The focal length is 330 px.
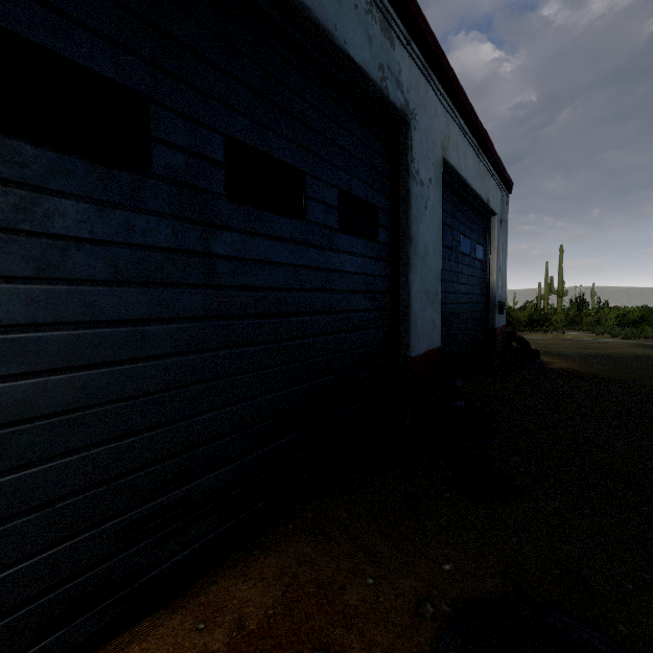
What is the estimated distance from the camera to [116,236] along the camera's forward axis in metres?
1.40

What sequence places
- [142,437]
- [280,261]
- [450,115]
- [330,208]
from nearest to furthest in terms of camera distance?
[142,437], [280,261], [330,208], [450,115]

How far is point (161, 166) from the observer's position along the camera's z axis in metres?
1.54

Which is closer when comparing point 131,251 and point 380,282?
point 131,251

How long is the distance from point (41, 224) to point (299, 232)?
4.66 feet

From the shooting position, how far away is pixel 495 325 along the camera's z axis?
728 cm

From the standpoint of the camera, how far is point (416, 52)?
3.35 metres

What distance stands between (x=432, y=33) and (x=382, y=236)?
7.42 ft

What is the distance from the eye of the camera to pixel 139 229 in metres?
1.47

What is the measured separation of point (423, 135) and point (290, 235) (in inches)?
94.4

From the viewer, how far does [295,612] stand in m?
1.55

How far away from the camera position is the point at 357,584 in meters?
1.70

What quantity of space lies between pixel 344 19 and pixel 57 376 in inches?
113

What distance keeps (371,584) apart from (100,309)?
1827mm

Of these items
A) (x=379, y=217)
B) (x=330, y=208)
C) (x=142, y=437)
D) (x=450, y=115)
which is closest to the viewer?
(x=142, y=437)

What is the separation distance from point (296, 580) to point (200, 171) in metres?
2.15

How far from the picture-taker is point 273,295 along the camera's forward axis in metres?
2.13

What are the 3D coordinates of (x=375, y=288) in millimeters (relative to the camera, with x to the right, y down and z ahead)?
(473, -365, 3219)

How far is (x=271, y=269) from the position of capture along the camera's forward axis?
2.11m

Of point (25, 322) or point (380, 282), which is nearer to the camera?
point (25, 322)

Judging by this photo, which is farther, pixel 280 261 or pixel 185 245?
pixel 280 261

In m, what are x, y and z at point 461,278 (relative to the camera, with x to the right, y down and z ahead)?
(2.26, -0.81, 5.60)

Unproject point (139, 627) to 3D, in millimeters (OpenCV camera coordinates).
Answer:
(-846, 1359, 1516)
